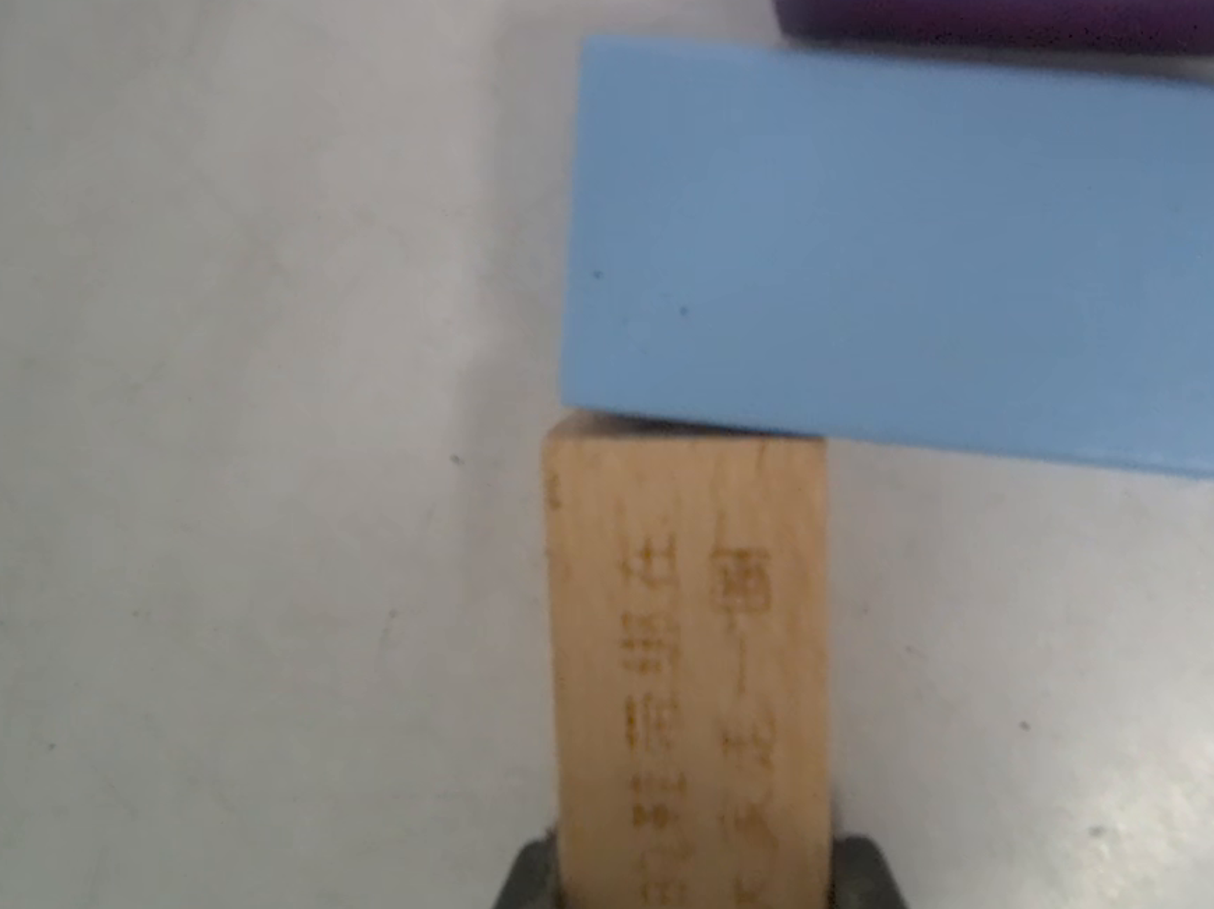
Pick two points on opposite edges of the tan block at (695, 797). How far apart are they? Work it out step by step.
Real size ≈ 2.3 cm
Opposite edges: (557, 799), (829, 796)
Size in pixels = √((829 - 557)² + (799 - 796)²) = 272 px
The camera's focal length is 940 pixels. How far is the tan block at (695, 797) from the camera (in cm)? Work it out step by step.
Distance from the camera = focal length × real size / size in pixels = 940 × 2.3 / 272 = 7.9 cm
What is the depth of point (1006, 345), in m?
0.07
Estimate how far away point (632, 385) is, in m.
0.07
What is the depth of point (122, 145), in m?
0.09
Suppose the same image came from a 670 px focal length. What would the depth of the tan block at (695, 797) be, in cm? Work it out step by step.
Distance from the camera = focal length × real size / size in pixels = 670 × 2.3 / 272 = 5.7 cm
